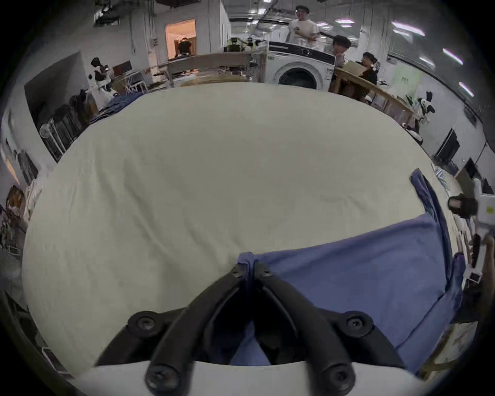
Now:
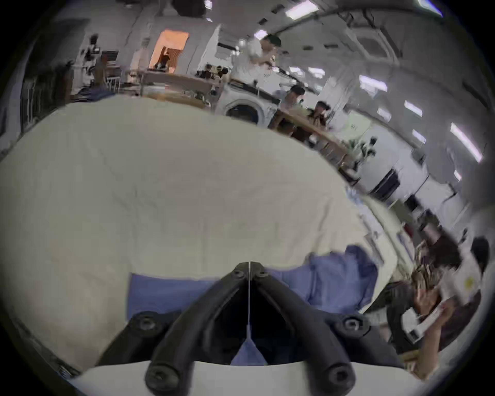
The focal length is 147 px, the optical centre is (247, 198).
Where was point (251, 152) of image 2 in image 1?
[354, 135]
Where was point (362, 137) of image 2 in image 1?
[416, 91]
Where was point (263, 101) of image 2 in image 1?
[317, 61]
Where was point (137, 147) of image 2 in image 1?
[194, 161]
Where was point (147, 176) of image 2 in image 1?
[240, 231]
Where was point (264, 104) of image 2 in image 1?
[319, 64]
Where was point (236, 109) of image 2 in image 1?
[288, 75]
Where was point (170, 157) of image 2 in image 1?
[263, 172]
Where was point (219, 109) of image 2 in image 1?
[268, 79]
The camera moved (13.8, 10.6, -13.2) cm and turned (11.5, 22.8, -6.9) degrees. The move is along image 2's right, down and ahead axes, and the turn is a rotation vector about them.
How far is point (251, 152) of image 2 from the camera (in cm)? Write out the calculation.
In image 1: (354, 135)
Lens distortion: too large to triangulate
Depth: about 54.4 cm
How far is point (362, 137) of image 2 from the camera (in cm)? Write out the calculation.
In image 1: (416, 91)
Lens distortion: too large to triangulate
Depth: about 352.9 cm
